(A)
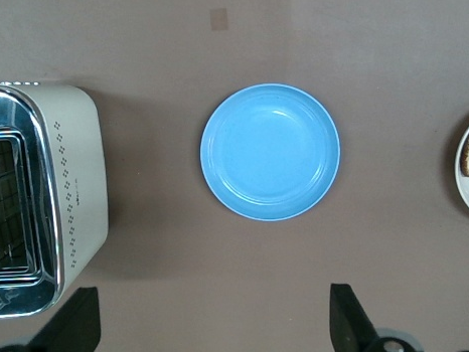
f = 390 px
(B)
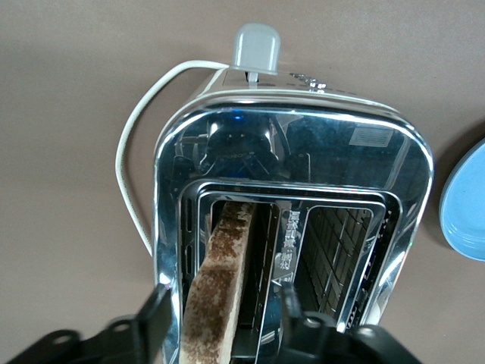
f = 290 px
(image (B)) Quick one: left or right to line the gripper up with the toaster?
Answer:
right
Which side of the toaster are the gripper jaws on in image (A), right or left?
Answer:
right
